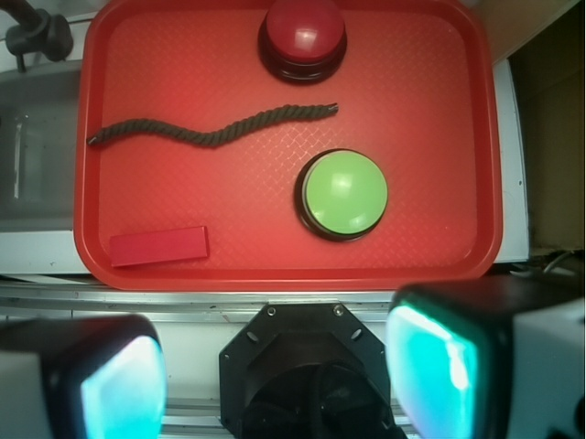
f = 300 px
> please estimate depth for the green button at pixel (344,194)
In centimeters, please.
I'd say 25.8cm.
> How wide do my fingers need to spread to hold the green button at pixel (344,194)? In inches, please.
2.9in
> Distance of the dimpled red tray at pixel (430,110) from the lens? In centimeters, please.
The depth is 29.5cm.
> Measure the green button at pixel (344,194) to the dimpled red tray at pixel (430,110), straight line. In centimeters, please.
That's roughly 13.6cm.
